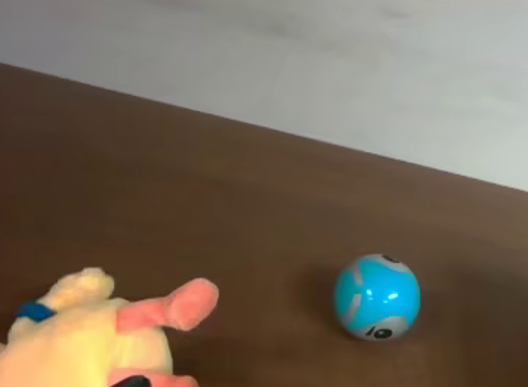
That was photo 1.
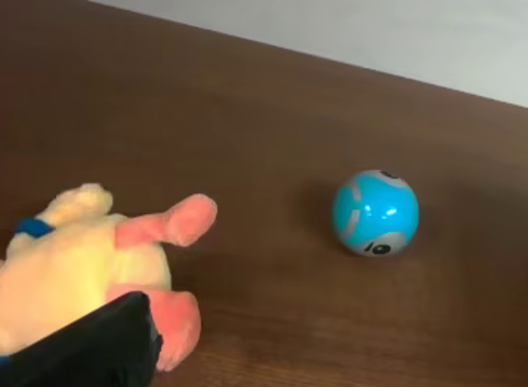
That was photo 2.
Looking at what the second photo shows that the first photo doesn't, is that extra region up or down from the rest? down
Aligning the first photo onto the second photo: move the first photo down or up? up
